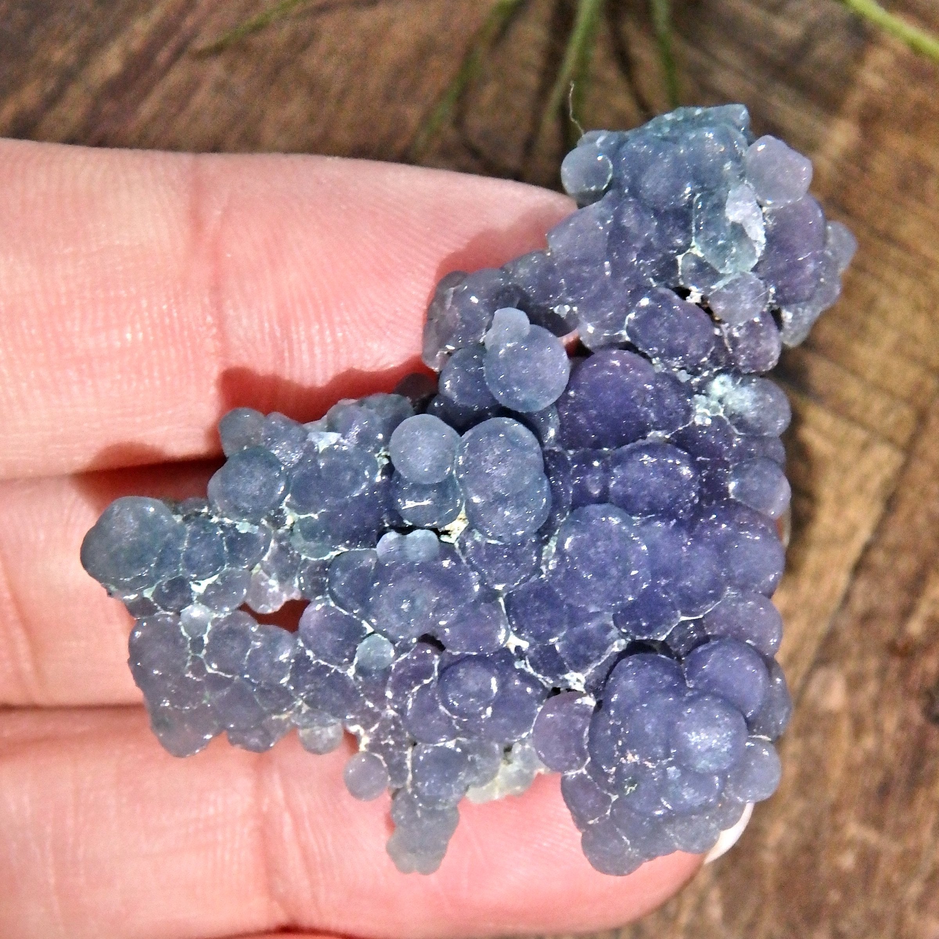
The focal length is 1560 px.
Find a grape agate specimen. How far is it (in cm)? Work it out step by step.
Location: (521, 522)
Edge pixels: (189, 753), (825, 223)
Size in the image = √((825 − 189)² + (753 − 223)²) = 828 px
Actual size ≈ 4.5 cm
Distance = focal length × actual size ÷ size in the image = 1560 × 4.5 ÷ 828 = 8.5 cm
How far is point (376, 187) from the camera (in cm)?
9.9
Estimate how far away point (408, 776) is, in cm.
9.0
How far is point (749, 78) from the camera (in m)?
0.114
